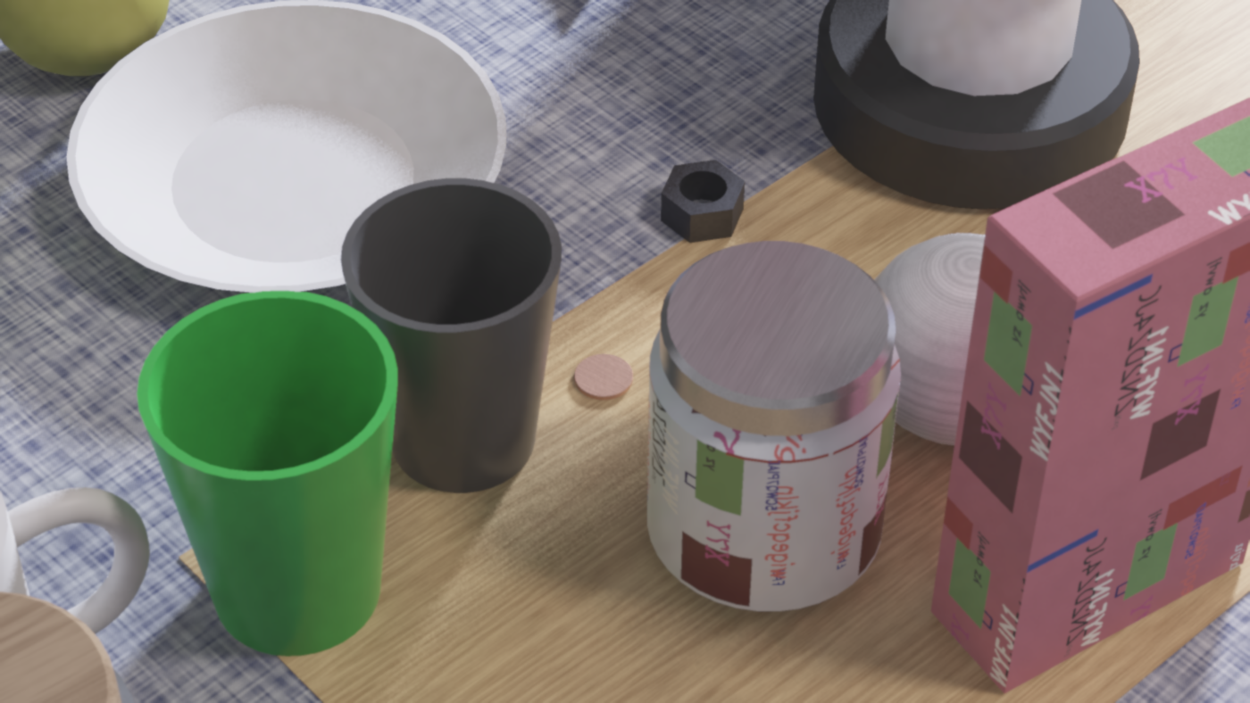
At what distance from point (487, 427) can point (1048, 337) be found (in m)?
0.20

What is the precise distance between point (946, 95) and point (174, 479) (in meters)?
0.32

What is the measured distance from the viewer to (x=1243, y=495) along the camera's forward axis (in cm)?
76.1

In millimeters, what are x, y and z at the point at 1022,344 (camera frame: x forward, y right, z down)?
(670, 103, -2)

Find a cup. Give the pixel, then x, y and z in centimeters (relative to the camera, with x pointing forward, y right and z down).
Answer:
(457, 280), at (81.1, -5.3, -2.2)

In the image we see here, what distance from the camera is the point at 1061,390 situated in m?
0.66

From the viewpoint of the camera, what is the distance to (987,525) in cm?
72.5

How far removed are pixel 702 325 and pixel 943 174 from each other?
0.19 meters

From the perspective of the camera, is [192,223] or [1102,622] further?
[192,223]

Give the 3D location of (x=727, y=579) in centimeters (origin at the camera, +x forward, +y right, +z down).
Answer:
(76.4, 3.0, 6.8)

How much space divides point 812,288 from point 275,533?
0.17 m

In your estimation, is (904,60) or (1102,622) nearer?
(1102,622)

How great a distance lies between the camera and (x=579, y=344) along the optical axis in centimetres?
85.6

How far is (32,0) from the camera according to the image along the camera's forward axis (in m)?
0.91

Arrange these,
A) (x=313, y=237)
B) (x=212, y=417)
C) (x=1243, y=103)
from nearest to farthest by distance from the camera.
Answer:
(x=1243, y=103)
(x=212, y=417)
(x=313, y=237)

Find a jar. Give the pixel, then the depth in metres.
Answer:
(770, 425), 0.716 metres

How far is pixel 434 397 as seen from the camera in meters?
0.77

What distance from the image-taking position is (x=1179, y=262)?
0.65 metres

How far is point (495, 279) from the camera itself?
807mm
